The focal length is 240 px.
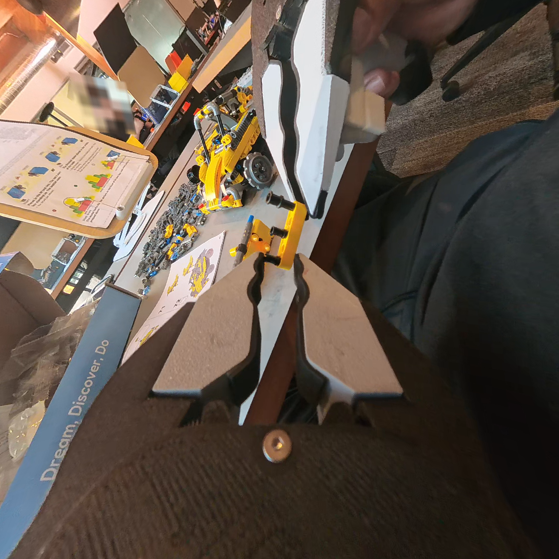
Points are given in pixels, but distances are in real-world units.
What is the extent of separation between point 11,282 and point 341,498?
0.476 metres

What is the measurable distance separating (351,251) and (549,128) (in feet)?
0.736

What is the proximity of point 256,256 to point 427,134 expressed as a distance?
50.97 inches

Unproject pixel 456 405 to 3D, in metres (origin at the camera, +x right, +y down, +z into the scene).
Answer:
(0.045, 0.032, 0.061)

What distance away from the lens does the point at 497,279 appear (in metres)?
0.089

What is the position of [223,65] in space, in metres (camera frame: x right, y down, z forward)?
(-0.167, -0.640, 0.714)

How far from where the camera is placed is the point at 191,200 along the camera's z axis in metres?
0.466

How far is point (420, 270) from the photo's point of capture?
0.678ft

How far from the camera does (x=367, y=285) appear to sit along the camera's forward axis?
10.99 inches

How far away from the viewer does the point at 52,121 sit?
14.737ft

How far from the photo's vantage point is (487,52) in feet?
3.379

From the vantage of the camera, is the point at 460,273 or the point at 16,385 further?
the point at 16,385

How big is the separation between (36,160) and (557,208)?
2.745 feet

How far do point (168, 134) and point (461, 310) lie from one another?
2.285 m

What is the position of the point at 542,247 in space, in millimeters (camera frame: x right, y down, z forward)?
(79, -10, 72)

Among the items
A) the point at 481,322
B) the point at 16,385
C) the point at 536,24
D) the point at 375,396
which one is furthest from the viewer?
the point at 536,24

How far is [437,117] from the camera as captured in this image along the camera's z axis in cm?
105.1

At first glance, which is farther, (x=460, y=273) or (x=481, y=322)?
(x=460, y=273)

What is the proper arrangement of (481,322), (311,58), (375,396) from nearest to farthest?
(375,396) < (481,322) < (311,58)

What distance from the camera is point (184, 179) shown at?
0.615 meters

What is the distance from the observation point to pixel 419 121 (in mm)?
1105

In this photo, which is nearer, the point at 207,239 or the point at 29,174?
the point at 207,239

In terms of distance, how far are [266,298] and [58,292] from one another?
6.212ft
